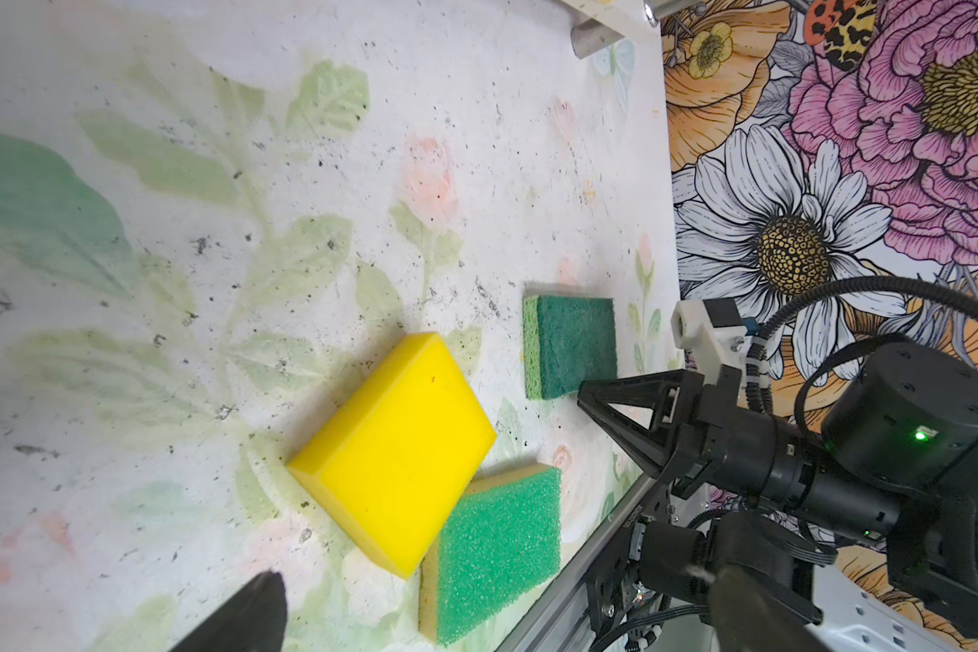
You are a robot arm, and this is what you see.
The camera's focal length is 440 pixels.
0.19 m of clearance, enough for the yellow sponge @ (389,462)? yes
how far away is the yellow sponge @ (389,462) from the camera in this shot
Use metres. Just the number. 0.192
